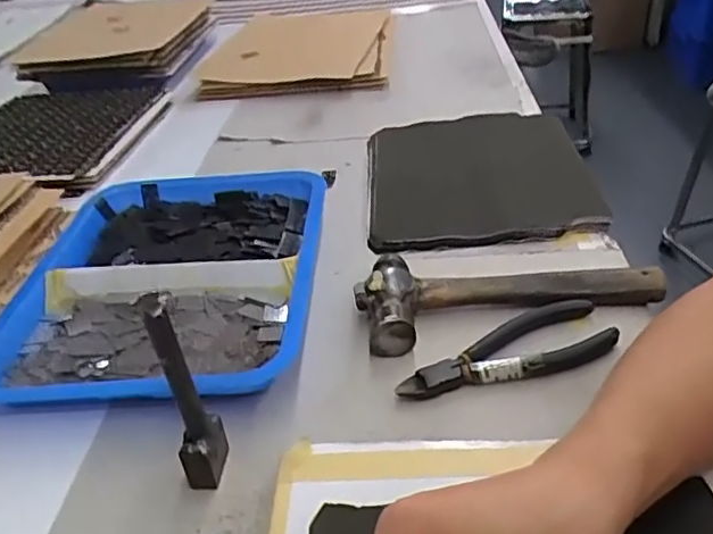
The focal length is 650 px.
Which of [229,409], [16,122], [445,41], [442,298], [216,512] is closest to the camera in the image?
[216,512]

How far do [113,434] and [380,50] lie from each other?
694 millimetres

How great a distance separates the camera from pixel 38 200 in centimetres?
61.6

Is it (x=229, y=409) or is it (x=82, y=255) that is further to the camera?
(x=82, y=255)

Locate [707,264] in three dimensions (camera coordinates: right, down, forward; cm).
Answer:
(88.2, -0.7, 160.3)

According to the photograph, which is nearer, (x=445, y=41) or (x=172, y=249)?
(x=172, y=249)

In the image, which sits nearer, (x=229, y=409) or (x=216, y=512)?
(x=216, y=512)

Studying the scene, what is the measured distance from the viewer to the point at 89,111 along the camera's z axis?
0.80 m

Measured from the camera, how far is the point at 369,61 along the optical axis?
86.6cm

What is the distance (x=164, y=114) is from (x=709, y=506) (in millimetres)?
752

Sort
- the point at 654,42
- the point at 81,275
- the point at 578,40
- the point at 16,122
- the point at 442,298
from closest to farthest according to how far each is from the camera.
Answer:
1. the point at 442,298
2. the point at 81,275
3. the point at 16,122
4. the point at 578,40
5. the point at 654,42

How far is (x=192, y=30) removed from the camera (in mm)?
1009

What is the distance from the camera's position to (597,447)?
0.911ft

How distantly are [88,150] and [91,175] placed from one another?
0.04 m

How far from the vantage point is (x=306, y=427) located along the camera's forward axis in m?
0.40

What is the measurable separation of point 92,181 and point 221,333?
0.31m

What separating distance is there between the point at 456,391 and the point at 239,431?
5.40 inches

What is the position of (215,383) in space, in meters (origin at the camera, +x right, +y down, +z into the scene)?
(-0.087, 0.072, 0.403)

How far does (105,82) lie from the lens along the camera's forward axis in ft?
2.82

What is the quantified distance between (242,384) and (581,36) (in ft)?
6.13

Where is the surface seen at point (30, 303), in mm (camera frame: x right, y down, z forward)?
(-244, 28, 494)

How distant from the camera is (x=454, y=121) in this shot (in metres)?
0.72

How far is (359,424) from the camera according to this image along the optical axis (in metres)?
0.40
